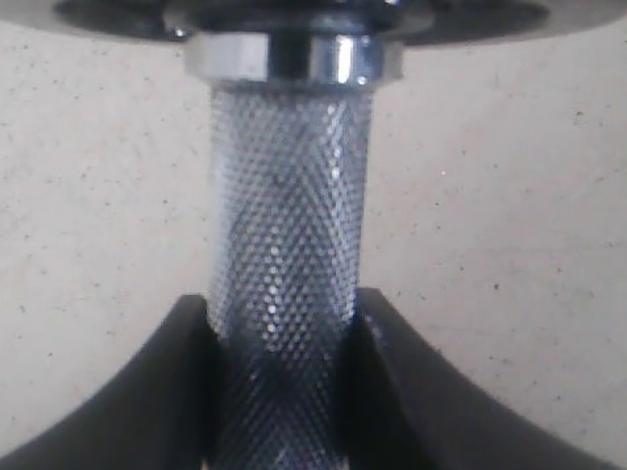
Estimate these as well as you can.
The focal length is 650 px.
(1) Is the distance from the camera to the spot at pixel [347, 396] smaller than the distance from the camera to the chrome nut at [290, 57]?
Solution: no
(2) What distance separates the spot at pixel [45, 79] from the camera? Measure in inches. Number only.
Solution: 7.4
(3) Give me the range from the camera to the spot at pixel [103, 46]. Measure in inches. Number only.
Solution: 7.4
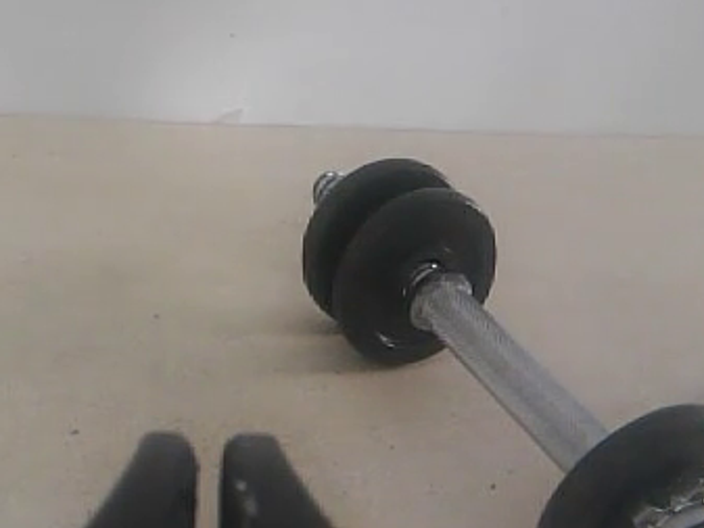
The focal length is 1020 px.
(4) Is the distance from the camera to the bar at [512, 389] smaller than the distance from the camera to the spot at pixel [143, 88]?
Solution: yes
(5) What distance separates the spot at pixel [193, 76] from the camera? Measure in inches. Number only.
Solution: 27.9
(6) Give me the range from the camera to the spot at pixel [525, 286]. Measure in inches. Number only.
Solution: 25.4
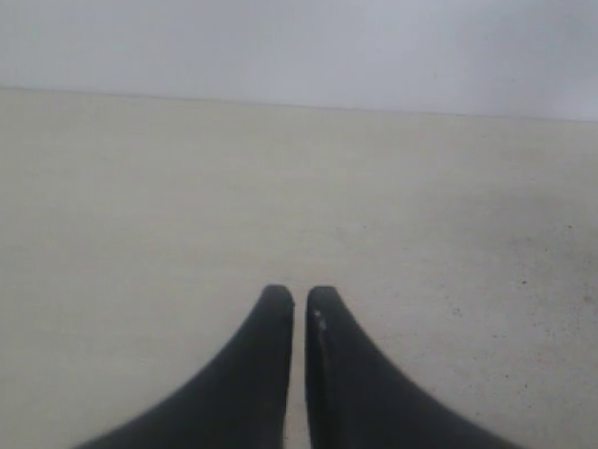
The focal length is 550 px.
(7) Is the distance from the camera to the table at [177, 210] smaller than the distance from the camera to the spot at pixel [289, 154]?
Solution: yes
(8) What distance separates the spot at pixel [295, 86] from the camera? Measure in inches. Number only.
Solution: 25.3
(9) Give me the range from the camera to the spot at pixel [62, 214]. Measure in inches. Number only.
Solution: 18.5
